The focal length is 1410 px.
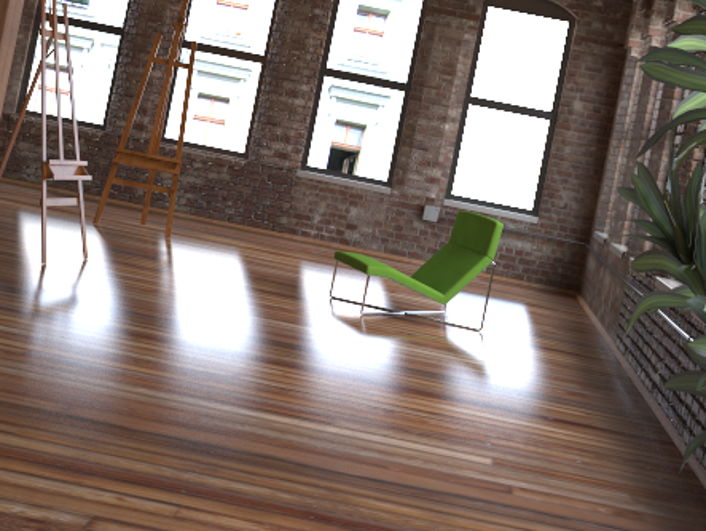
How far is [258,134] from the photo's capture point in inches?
557

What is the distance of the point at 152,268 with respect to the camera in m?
10.0

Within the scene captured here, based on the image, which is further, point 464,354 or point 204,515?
point 464,354

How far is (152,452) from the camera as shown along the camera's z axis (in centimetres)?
521

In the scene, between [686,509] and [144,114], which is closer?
[686,509]

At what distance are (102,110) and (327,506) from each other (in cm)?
1004

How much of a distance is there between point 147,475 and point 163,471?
102mm

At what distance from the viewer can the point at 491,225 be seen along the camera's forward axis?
9.96 metres

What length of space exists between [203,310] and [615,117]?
6.20m

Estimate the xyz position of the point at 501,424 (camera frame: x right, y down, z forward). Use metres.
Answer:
(0.72, 0.76, 6.89)

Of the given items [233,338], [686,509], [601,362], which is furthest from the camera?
[601,362]

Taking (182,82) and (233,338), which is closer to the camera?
(233,338)

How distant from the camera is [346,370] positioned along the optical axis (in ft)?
24.7

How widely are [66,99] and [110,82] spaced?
19.2 inches

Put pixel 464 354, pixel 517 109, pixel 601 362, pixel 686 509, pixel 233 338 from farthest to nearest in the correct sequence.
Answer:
pixel 517 109 → pixel 601 362 → pixel 464 354 → pixel 233 338 → pixel 686 509

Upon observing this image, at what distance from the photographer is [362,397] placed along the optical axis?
6901mm

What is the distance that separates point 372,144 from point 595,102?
2271 millimetres

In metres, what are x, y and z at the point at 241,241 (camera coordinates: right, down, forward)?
(-1.01, -0.23, 12.99)

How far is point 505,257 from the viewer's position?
14.0 m

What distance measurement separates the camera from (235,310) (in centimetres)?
887

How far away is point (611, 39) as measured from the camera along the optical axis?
13705mm

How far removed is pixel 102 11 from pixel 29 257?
18.1ft

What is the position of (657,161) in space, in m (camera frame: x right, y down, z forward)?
(2.27, -0.77, 10.42)
